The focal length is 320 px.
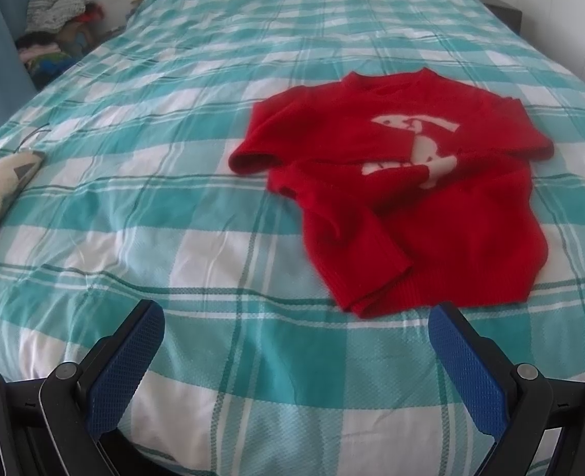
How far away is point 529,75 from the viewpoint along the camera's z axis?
18.23 inches

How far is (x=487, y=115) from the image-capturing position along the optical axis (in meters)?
0.378

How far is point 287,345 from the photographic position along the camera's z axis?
24.4cm

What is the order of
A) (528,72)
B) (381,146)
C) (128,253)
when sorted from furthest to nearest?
1. (528,72)
2. (381,146)
3. (128,253)

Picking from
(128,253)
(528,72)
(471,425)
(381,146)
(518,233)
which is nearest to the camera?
(471,425)

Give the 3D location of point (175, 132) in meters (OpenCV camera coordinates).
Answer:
(-0.193, -0.169, 0.473)

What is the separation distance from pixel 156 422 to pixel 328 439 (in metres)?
0.136

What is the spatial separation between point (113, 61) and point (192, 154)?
2.636ft

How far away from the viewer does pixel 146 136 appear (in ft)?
1.592

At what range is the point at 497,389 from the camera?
0.205 feet

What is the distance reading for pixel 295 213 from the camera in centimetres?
34.7

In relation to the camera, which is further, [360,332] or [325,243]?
[325,243]

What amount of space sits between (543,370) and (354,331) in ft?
0.599

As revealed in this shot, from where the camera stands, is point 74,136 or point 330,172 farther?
point 74,136

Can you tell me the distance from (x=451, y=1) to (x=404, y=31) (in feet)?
1.804

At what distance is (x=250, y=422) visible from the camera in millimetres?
210

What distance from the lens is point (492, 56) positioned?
0.531 metres

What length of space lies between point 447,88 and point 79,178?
0.637m

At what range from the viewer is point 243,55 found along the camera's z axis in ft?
2.152

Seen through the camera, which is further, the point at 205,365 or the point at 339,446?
the point at 205,365

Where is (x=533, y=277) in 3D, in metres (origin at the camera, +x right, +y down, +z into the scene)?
(0.225, 0.042, 0.233)

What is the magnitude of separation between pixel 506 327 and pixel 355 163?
0.254 metres

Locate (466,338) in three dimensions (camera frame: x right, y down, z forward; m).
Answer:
(0.054, 0.033, 0.086)
